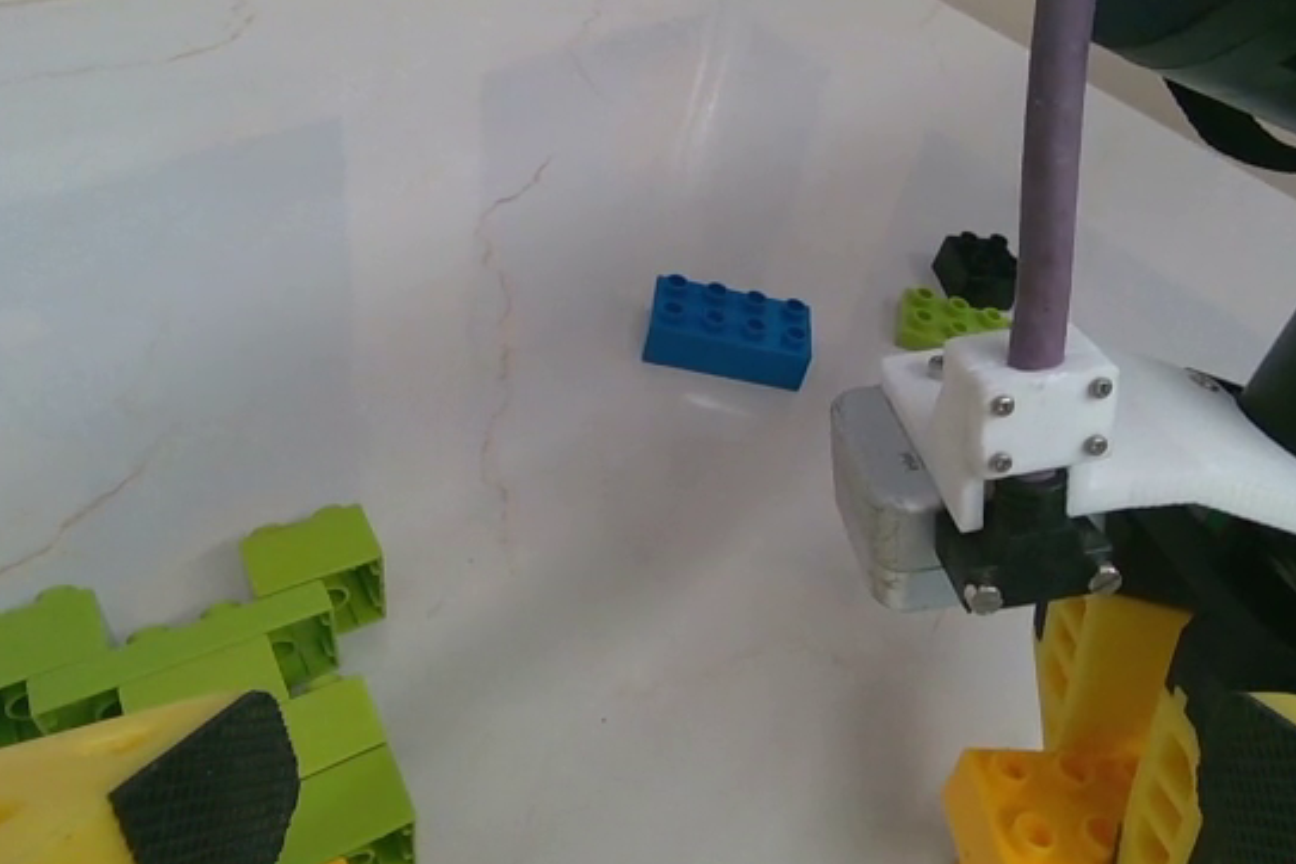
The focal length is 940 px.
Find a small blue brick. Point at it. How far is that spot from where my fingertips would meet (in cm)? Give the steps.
Where the fingertips would meet: at (747, 741), depth ≈ 9.4 cm
Small blue brick: at (712, 328), depth ≈ 35.6 cm
Ahead = object depth - fingertip depth = 35.6 - 9.4 = 26.2 cm
Right of the fingertips ≈ -0.9 cm
Down from the fingertips ≈ -5.9 cm
Straight-line distance = sqrt(ahead^2 + right^2 + down^2) = sqrt(26.2^2 + (-0.9)^2 + (-5.9)^2) = 26.9 cm
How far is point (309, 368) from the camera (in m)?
0.323
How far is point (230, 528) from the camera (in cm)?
27.5
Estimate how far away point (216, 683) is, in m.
0.214
